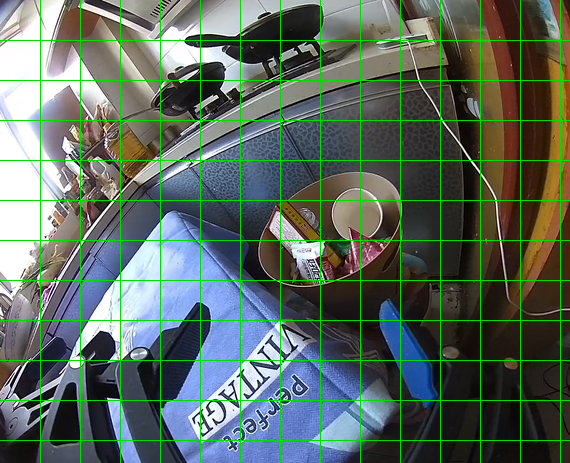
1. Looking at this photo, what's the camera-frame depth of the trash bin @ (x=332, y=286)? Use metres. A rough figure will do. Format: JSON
{"result_m": 0.25}
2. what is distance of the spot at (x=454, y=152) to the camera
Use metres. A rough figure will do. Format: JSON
{"result_m": 0.39}
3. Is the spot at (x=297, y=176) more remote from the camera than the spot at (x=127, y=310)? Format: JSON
{"result": true}
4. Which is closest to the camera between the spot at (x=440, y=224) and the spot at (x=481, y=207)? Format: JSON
{"result": "spot at (x=481, y=207)"}
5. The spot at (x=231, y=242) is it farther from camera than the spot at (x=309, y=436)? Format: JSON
{"result": true}
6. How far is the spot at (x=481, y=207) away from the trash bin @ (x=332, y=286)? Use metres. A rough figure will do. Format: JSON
{"result_m": 0.39}
